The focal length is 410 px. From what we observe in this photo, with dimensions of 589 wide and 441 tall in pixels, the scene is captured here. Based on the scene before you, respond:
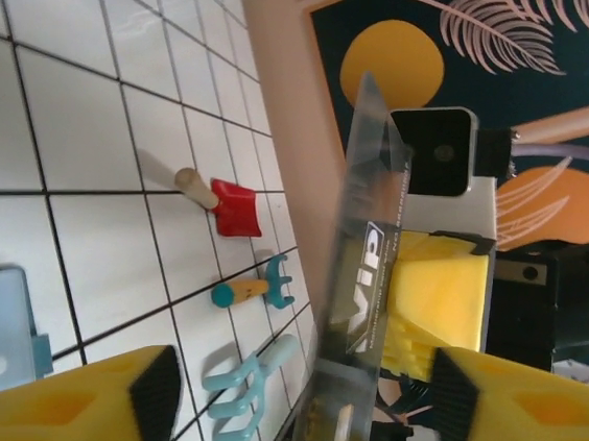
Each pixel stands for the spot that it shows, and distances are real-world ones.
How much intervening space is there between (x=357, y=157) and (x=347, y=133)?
695 mm

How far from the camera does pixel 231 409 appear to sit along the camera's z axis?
38.7cm

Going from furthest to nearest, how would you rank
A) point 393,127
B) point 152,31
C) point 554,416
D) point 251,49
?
1. point 251,49
2. point 152,31
3. point 393,127
4. point 554,416

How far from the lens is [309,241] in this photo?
30.93 inches

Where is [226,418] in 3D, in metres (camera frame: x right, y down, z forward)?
(-0.066, 0.191, 0.398)

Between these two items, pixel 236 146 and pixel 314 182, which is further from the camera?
pixel 314 182

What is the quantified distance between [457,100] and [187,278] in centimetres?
56.1

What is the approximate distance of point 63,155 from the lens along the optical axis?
0.924 feet

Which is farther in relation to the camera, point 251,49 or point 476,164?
point 251,49

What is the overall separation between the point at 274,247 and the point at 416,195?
43.9cm

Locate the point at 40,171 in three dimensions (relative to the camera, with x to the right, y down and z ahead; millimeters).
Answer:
(-162, -31, 262)

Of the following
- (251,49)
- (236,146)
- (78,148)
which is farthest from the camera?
(251,49)

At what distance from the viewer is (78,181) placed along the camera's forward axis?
11.45 inches

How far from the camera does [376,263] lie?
0.346 feet

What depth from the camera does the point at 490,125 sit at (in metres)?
0.691

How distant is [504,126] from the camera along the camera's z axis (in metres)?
0.684

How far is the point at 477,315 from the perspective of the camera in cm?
12.7

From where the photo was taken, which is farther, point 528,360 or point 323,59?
point 323,59

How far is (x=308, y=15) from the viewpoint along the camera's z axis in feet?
2.525

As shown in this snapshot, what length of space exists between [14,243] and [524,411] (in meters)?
0.260

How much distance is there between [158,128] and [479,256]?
344 mm

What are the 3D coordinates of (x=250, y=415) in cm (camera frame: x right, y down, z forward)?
(-4.7, 20.9, 44.3)

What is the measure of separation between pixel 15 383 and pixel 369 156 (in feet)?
0.704
